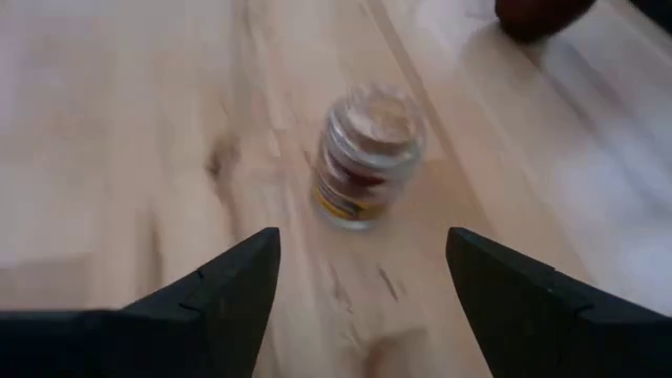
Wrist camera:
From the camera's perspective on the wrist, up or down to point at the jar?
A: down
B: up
B
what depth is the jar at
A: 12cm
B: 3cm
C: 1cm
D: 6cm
A
